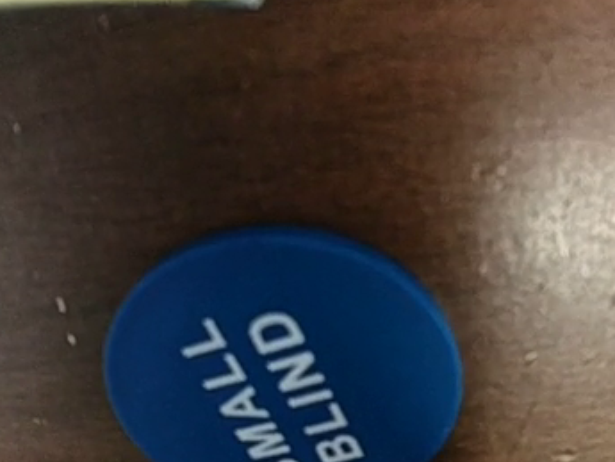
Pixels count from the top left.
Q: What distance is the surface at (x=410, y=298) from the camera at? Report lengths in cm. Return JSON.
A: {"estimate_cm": 7.1}
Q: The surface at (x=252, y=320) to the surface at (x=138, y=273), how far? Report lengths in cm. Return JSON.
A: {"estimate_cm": 1.6}
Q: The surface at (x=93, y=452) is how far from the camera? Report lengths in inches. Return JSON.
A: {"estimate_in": 3.5}
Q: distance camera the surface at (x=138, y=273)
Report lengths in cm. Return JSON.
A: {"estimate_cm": 7.4}
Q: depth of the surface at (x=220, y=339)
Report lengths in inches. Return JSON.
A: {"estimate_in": 2.9}
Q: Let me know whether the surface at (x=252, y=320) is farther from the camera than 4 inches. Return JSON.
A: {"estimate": false}
